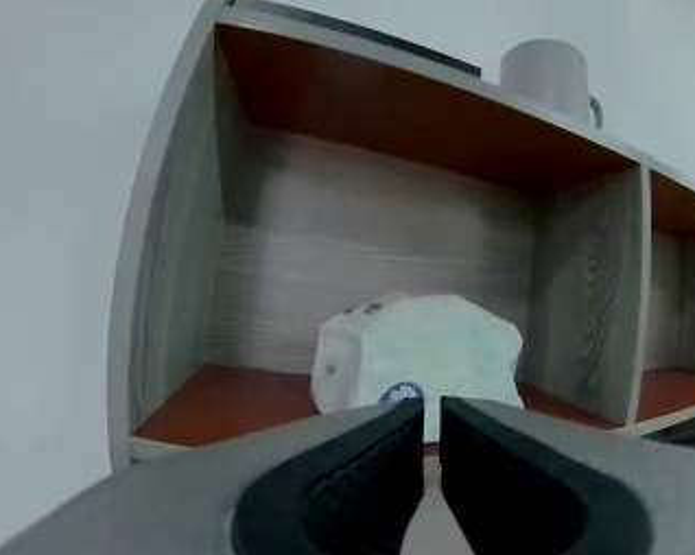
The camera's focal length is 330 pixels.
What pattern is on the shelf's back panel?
Wood grain

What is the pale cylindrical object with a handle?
A mug

I'm checking: the point seen at (416, 346) further than 40 cm from the camera?
no

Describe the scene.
A robot gripper with dark fingers is facing a grey shelf unit with reddish-brown surfaces inside. A pale, crumpled package with a small blue emblem sits in the main compartment. A mug and a flat dark object rest on top, against a pale wall.

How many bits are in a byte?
Eight

